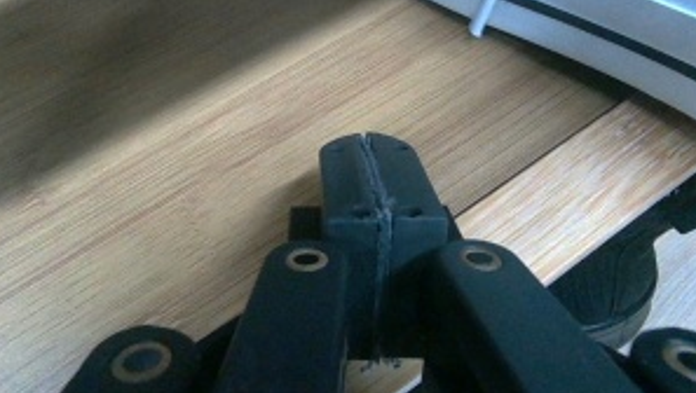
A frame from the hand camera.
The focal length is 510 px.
**The spot at (22, 323) is how far from the bare shelf at pixel (113, 188)? Measure in mm.**
They're about 36 millimeters apart.

**Range to the bare shelf at pixel (113, 188)? Measure in mm.**
125 millimeters from the camera.

**Measure how far the spot at (207, 90) and the spot at (275, 258) are from each other. Measure in mm.**
approx 80 millimeters

**Depth estimate for the spot at (296, 333), please. Measure in mm.**
Estimated at 58 millimeters.

